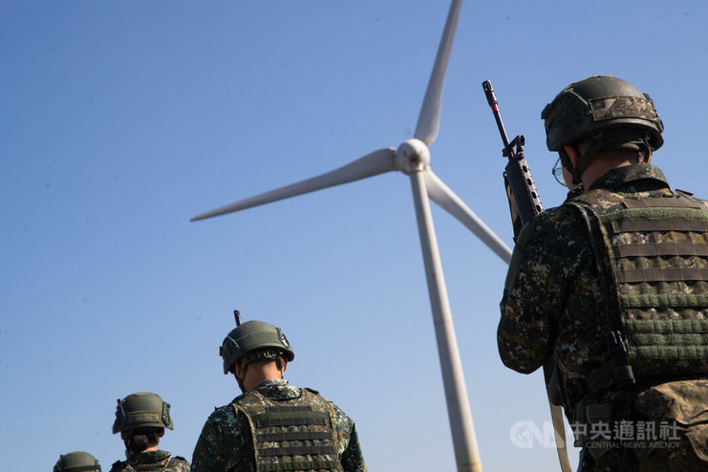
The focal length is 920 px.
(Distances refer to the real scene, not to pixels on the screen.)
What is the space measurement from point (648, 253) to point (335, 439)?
16.5ft

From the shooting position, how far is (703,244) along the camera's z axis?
633cm

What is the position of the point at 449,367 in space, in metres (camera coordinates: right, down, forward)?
(2.19, 3.01, 21.18)

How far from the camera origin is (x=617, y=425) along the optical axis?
583cm

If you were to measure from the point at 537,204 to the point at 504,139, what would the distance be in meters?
1.40

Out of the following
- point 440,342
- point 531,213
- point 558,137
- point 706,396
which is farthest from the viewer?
point 440,342

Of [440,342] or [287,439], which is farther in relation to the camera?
[440,342]

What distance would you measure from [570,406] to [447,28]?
19.4 meters

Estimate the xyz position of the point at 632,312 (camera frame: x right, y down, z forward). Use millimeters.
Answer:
(1800, 496, 5975)

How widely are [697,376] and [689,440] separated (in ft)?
2.04

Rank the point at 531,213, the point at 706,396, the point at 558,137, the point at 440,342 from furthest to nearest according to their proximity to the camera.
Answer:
the point at 440,342, the point at 531,213, the point at 558,137, the point at 706,396

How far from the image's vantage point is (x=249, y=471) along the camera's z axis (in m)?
9.69

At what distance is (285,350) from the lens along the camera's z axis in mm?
10934

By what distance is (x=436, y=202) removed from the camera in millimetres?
25320

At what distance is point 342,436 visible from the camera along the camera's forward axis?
1037cm

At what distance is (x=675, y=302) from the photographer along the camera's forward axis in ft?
19.8

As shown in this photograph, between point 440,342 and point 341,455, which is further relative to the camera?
point 440,342

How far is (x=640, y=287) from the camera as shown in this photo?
6073 mm

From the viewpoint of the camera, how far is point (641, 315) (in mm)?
5972

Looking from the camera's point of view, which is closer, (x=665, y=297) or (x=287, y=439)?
(x=665, y=297)

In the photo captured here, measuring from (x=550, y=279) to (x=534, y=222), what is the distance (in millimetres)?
441

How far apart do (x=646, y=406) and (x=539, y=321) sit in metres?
1.07

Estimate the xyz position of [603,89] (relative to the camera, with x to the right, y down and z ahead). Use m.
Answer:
(1.88, -1.11, 6.99)
